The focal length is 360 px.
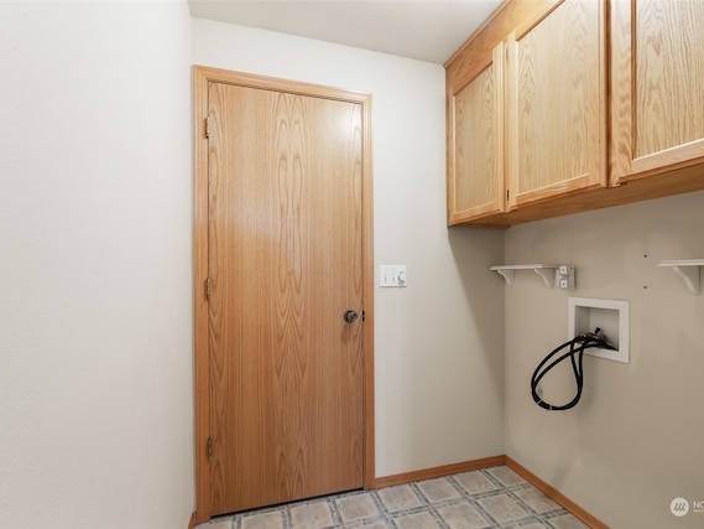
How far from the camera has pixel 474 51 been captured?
1925 millimetres

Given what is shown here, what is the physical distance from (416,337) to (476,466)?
90 centimetres

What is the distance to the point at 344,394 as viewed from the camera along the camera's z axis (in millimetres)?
2009

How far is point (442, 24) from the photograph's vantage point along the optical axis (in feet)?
6.08

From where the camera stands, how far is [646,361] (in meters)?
1.44

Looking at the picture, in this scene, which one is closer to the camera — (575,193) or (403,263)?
(575,193)

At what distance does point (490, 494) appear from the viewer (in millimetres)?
1948

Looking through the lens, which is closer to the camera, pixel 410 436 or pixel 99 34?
pixel 99 34

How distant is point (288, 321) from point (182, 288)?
55 centimetres

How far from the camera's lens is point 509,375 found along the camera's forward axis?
2.26 m

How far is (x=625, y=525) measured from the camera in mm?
1523

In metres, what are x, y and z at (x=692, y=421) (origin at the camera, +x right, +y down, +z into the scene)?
(1.25, 0.57, 1.28)

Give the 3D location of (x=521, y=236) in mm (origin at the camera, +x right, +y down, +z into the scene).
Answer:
(1023, -172, 2153)

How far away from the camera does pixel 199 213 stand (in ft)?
5.89

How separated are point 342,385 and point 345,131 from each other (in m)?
1.40

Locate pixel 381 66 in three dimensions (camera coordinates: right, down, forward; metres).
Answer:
(0.18, -1.15, 2.10)

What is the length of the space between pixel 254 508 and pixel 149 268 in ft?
4.70

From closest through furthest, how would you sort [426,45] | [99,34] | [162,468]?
1. [99,34]
2. [162,468]
3. [426,45]

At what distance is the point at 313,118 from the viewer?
197cm

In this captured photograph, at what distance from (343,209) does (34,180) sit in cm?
151

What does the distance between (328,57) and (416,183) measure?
84cm

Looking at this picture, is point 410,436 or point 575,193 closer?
point 575,193

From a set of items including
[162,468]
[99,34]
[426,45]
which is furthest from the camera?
[426,45]
